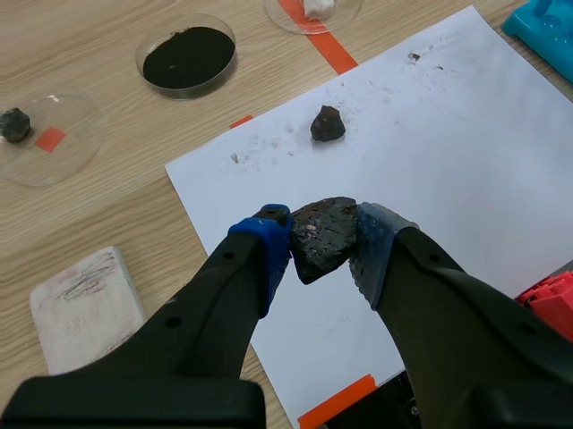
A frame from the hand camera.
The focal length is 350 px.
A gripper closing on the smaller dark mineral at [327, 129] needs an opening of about 1 inch.
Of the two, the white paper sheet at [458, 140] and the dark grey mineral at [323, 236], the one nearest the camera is the dark grey mineral.
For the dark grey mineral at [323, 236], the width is 1 inch.
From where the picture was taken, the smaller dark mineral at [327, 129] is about 10 inches away.
